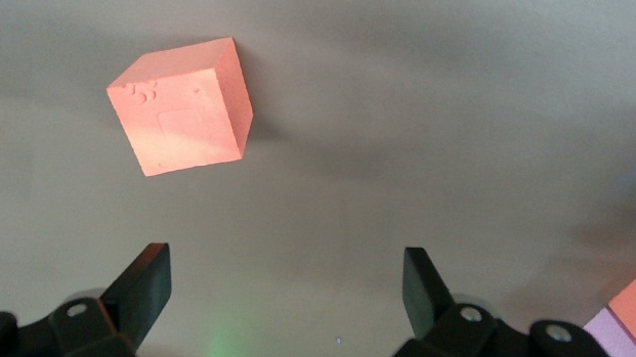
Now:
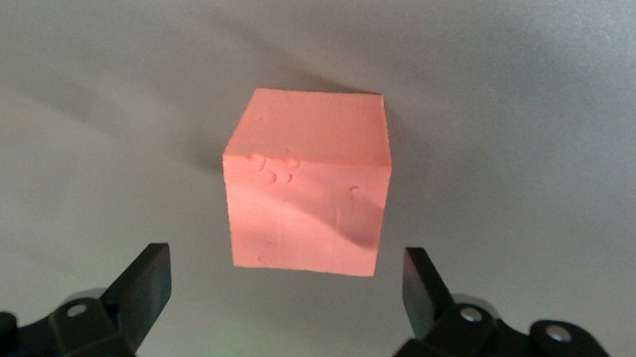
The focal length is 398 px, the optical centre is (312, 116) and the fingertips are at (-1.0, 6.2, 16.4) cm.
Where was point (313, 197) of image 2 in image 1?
[174, 105]
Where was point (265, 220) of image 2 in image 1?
[151, 132]
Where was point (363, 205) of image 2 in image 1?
[208, 101]
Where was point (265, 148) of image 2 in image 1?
[135, 79]
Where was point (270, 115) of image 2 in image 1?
[147, 64]
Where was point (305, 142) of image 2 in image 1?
[164, 70]
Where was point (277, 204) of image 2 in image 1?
[153, 117]
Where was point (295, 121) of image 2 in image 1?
[162, 62]
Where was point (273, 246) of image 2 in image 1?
[165, 152]
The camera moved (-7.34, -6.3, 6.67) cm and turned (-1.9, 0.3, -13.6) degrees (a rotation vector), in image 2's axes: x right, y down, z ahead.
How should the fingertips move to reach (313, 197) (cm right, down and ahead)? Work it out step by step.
In image 1: (174, 105)
Lens distortion: small
Without the rotation = (174, 105) rotated by (1.9, -0.3, 13.6) degrees = (179, 59)
Disparity in y = 59 − 197 = -138 px
Pixels from centre = 59 − 116 = -57 px
Depth = (focal length × move down − pixels from centre × move ahead) / disparity = (398 × (-6.3) − (-57) × 6.67) / (-138) = (-2507.4 − (-380.19)) / (-138) = -2127.21 / (-138) = 15.4 cm
Right of the camera = (x − centre x) × depth / focal length = (313 − 312) × 15.4 / 398 = 0.0 cm
Down from the camera = (y − centre y) × depth / focal length = (197 − 116) × 15.4 / 398 = 3.1 cm
From the fingertips = (right, down, depth) − fingertips = (0.0, 3.1, 15.4) − (-1.0, 6.2, 16.4) = (1.0, -3.1, -1.0) cm
Would the fingertips close on that exact spot? no
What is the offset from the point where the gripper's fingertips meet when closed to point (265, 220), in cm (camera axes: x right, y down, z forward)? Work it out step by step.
In image 1: (151, 132)
Lens distortion: small
Without the rotation = (151, 132) rotated by (1.9, -0.3, 13.6) degrees = (151, 80)
Disparity in y = 80 − 220 = -140 px
Pixels from centre = 80 − 116 = -36 px
Depth = (focal length × move down − pixels from centre × move ahead) / disparity = (398 × (-6.3) − (-36) × 6.67) / (-140) = (-2507.4 − (-240.12)) / (-140) = -2267.28 / (-140) = 16.2 cm
Right of the camera = (x − centre x) × depth / focal length = (265 − 312) × 16.2 / 398 = -1.9 cm
Down from the camera = (y − centre y) × depth / focal length = (220 − 116) × 16.2 / 398 = 4.2 cm
From the fingertips = (right, down, depth) − fingertips = (-1.9, 4.2, 16.2) − (-1.0, 6.2, 16.4) = (-0.9, -2.0, -0.2) cm
Would the fingertips close on that exact spot? no
